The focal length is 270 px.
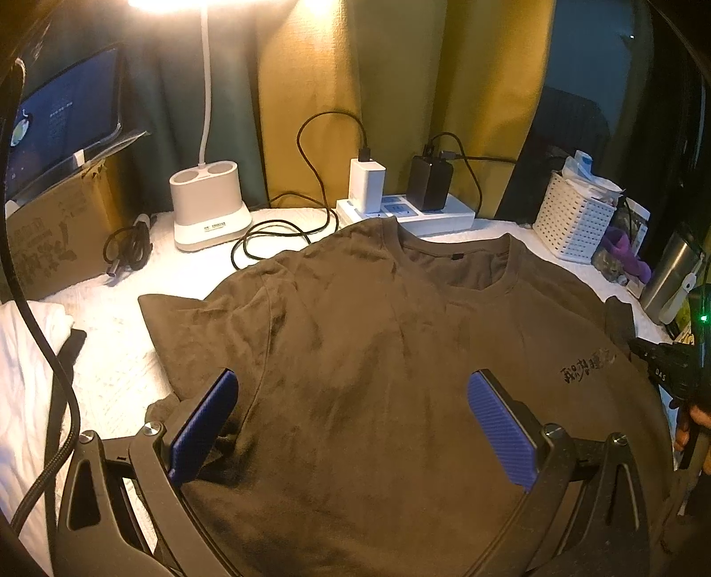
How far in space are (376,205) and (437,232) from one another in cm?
9.4

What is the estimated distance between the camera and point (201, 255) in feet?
0.876

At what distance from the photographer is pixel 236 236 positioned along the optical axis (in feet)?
0.957

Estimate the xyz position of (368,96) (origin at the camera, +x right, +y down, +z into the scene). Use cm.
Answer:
(1.6, -22.2, 24.9)

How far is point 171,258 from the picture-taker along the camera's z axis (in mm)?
258

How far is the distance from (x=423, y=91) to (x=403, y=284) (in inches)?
9.73

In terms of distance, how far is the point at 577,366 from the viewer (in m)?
0.188

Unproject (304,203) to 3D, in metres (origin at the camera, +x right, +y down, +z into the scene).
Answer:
(-0.068, -0.125, 0.359)

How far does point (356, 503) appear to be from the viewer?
121 millimetres

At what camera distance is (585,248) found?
1.017ft

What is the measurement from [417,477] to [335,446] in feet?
0.176

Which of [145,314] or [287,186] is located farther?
[287,186]

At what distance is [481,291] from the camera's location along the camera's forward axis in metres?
0.255

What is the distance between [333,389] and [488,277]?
0.208 metres

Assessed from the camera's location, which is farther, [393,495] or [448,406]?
[448,406]

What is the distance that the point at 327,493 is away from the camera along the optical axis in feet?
0.403

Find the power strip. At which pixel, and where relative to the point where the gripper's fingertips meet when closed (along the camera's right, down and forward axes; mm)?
(444, 215), offset (117, -134, 198)
